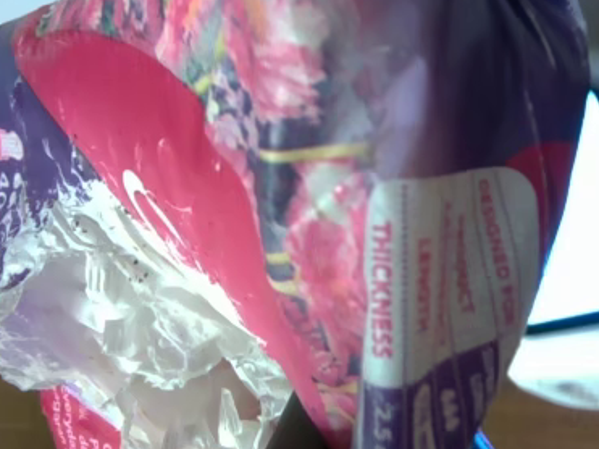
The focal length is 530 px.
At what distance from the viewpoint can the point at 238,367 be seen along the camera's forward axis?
11.8cm

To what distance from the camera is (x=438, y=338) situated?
59mm

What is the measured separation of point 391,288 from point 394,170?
1.3 cm

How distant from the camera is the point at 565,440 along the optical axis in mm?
232

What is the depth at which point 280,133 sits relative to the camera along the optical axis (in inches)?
2.53

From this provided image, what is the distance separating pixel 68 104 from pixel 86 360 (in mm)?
58

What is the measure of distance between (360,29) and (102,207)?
0.075 m

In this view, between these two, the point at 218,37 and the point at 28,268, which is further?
the point at 28,268

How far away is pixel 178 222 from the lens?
9.5 centimetres

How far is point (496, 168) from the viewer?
0.062 meters

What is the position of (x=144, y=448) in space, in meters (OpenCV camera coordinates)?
(-0.034, 0.050, 0.124)

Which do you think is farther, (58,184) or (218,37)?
(58,184)

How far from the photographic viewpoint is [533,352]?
0.621 feet

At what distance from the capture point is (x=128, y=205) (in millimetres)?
106

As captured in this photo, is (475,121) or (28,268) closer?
(475,121)

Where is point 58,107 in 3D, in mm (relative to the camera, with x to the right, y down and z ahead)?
(-49, -24, 112)

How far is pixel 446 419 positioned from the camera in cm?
6.1

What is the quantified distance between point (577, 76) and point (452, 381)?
0.148ft

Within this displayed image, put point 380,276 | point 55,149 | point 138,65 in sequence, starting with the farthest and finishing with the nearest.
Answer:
1. point 55,149
2. point 138,65
3. point 380,276

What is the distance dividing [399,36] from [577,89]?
29mm

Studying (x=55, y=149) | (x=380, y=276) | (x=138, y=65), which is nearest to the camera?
(x=380, y=276)

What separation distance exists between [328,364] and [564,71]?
0.165ft

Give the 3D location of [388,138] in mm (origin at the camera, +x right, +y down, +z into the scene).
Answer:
(10, -10, 58)
